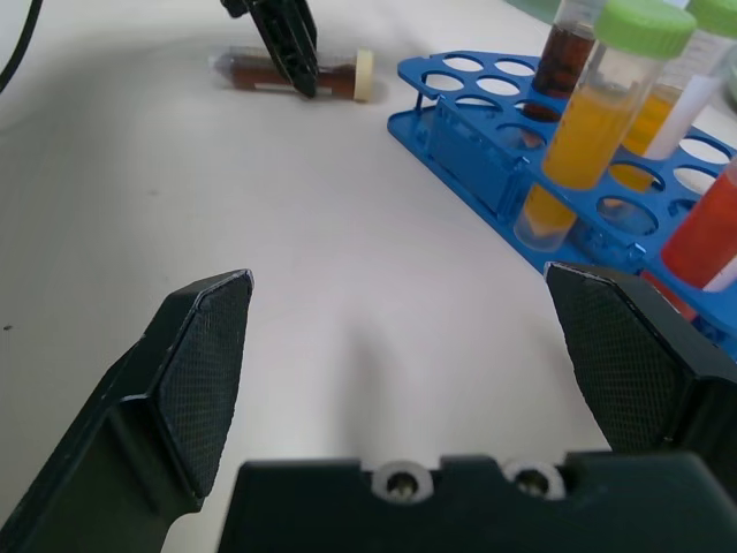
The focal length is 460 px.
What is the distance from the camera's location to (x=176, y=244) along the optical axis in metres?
0.213

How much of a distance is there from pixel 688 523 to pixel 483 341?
0.513 ft

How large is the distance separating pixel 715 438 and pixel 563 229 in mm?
179

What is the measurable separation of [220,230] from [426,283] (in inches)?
4.08

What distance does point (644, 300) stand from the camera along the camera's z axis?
0.073m

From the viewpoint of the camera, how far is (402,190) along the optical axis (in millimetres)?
266

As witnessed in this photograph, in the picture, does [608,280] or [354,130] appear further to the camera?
[354,130]

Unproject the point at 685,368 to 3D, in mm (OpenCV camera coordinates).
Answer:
(43, 12, 61)

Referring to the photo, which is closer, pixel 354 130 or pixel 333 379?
pixel 333 379

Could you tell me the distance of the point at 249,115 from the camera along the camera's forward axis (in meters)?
0.298

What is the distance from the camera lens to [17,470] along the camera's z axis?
0.139 meters

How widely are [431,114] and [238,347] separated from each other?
0.267 m

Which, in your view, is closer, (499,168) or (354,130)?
(499,168)

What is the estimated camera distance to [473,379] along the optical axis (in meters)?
0.183

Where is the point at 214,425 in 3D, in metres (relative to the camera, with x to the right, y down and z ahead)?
(-0.025, 0.026, 0.078)

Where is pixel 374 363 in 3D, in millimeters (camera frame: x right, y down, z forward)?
(5, 35, 183)

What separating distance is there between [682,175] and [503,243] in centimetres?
10.5

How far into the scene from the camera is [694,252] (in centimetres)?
17.3

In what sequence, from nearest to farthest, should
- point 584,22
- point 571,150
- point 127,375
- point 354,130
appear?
point 127,375, point 571,150, point 584,22, point 354,130

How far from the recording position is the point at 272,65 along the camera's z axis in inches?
12.22

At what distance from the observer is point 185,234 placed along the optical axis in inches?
8.62

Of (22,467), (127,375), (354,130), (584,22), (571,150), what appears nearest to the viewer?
(127,375)

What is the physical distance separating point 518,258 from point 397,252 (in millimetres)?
65
